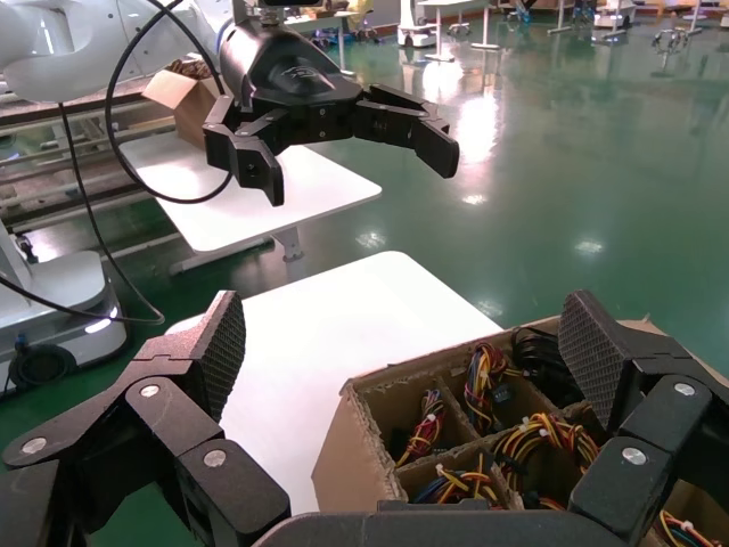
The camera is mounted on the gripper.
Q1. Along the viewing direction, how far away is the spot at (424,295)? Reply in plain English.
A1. Roughly 102 centimetres from the viewpoint.

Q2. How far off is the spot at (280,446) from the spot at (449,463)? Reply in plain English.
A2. It comes to 36 centimetres.

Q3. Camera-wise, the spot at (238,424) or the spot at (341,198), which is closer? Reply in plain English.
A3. I'd say the spot at (238,424).

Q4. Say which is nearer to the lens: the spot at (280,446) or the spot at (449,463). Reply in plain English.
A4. The spot at (449,463) is closest.

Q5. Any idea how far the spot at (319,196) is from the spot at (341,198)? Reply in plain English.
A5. Approximately 7 centimetres.

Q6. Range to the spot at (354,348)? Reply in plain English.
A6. Close to 89 centimetres.

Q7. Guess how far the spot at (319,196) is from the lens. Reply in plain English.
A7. Maybe 151 centimetres.

